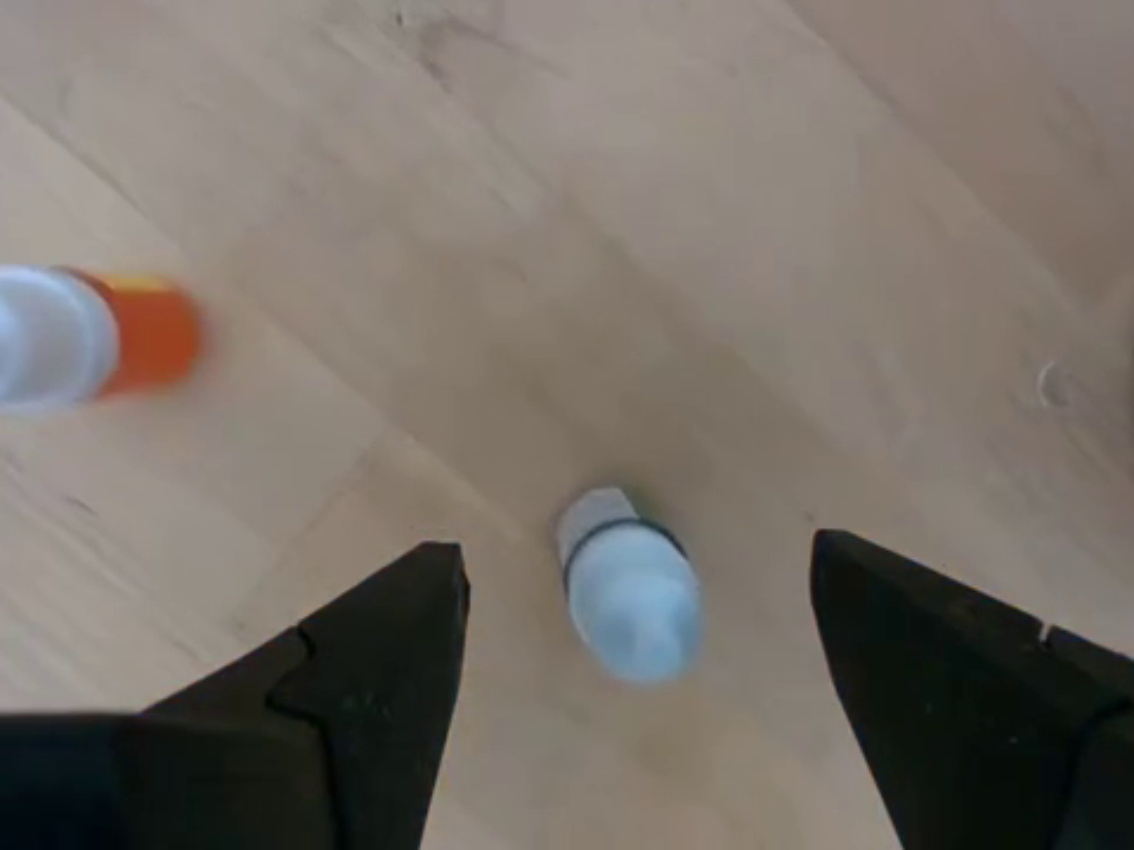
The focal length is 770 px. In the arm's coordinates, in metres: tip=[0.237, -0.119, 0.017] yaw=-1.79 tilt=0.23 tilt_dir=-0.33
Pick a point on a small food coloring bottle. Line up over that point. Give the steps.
Small food coloring bottle: pixel (627, 586)
Spot straight below the gripper: (640, 558)
Offset right in the picture ≈ -0.003 m
Offset up in the picture ≈ 0.001 m
Picture right, in the arm's axes = (cos(yaw), sin(yaw)) = (cos(-1.79), sin(-1.79)) = (-0.217, -0.976)
Picture up, in the arm's axes = (-sin(yaw), cos(yaw)) = (0.976, -0.217)
Move = offset right × picture right + offset up × picture up = -0.003 × (-0.217, -0.976) + 0.001 × (0.976, -0.217) = (0.002, 0.003) m
New position = tip + move = (0.237, -0.119) + (0.002, 0.003) = (0.239, -0.116) m
Length of the move = √(0.002² + 0.003²) = 0.004 m
Lined up already (within 0.02 m)? 0.004 < 0.02, so yes
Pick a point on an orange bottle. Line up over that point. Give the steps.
Orange bottle: pixel (27, 336)
Spot straight below the gripper: (640, 558)
Offset right in the picture ≈ -0.073 m
Offset up in the picture ≈ 0.031 m
Picture right, in the arm's axes = (cos(yaw), sin(yaw)) = (cos(-1.79), sin(-1.79)) = (-0.217, -0.976)
Picture up, in the arm's axes = (-sin(yaw), cos(yaw)) = (0.976, -0.217)
Move = offset right × picture right + offset up × picture up = -0.073 × (-0.217, -0.976) + 0.031 × (0.976, -0.217) = (0.046, 0.065) m
New position = tip + move = (0.237, -0.119) + (0.046, 0.065) = (0.283, -0.054) m
Length of the move = √(0.046² + 0.065²) = 0.080 m
Lined up already (within 0.02 m)? 0.080 ≥ 0.02, so no
